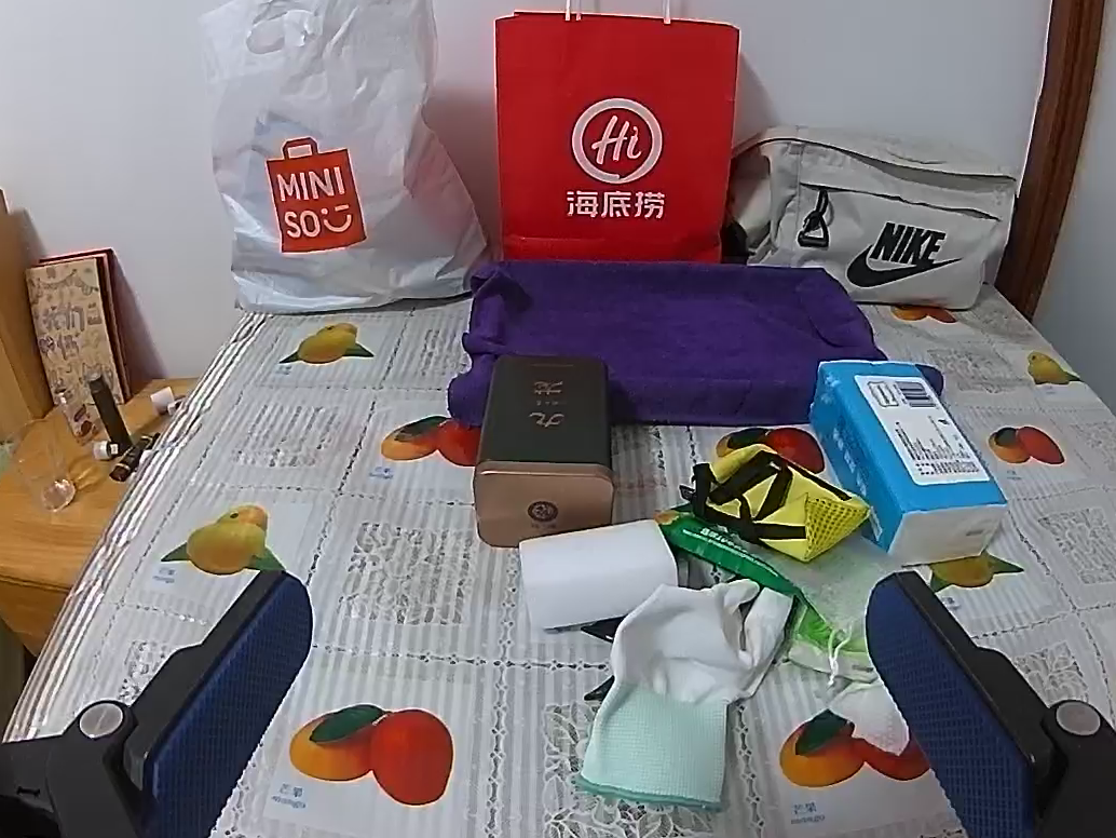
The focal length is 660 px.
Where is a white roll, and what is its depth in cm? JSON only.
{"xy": [597, 571], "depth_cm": 33.7}
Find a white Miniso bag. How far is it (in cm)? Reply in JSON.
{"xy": [332, 157], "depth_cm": 50.5}
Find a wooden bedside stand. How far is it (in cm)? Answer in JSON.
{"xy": [30, 511], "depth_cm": 57.9}
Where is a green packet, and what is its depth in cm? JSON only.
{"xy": [713, 540], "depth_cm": 37.8}
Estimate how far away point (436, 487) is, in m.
0.438
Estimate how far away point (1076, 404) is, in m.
0.550
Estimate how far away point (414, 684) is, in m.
0.314
